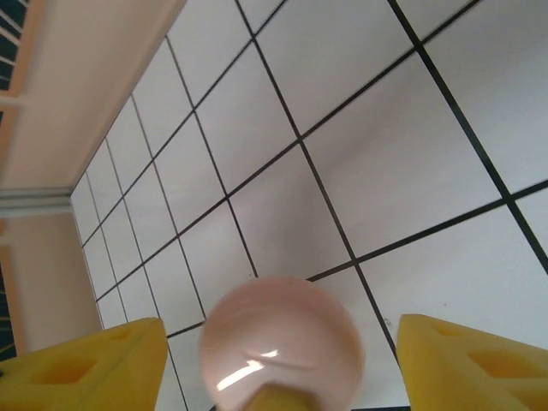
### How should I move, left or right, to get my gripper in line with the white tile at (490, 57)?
Right.

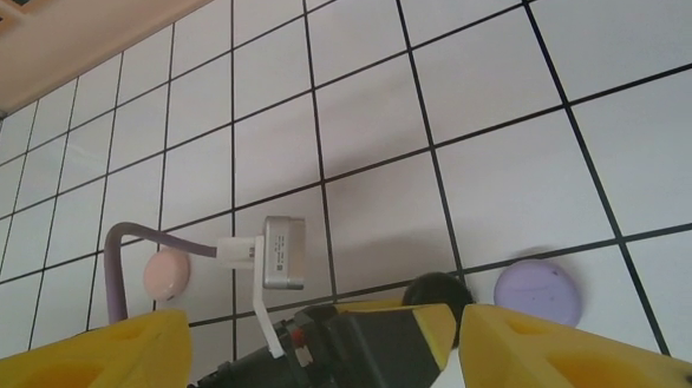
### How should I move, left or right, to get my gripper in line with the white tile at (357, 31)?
Right.

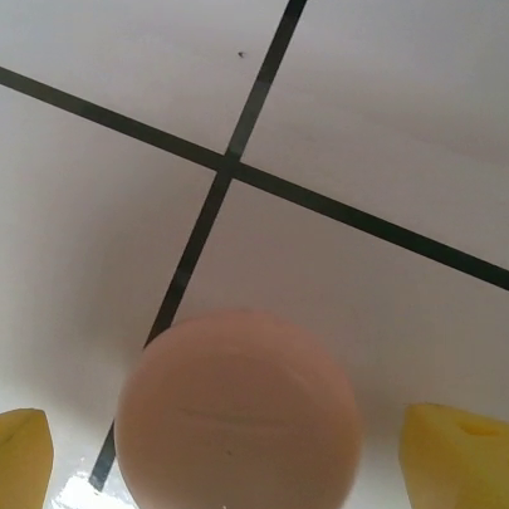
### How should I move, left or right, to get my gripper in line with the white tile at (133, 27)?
Left.

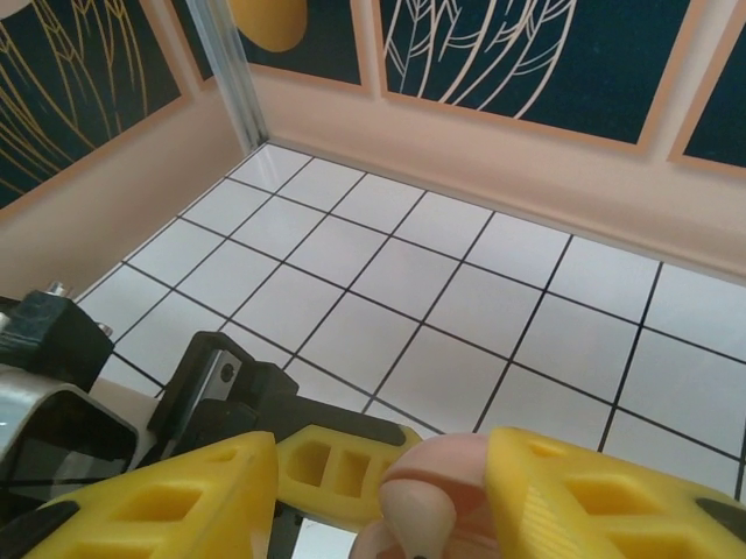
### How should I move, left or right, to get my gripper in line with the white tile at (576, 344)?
Right.

